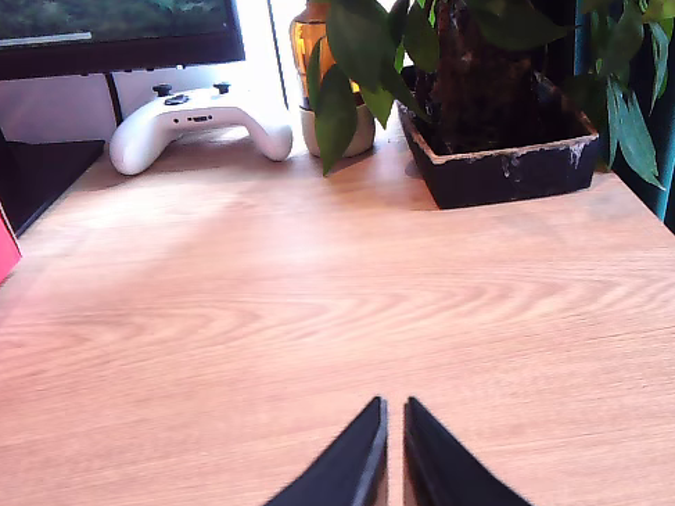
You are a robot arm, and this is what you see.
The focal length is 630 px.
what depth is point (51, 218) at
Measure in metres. 0.513 metres
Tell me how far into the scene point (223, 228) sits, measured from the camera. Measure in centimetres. 46.7 centimetres
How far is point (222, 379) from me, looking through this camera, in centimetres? 32.8 centimetres
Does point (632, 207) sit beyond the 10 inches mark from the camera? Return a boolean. True
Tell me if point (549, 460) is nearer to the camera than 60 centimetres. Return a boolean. True
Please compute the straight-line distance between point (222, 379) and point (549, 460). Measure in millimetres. 166 millimetres
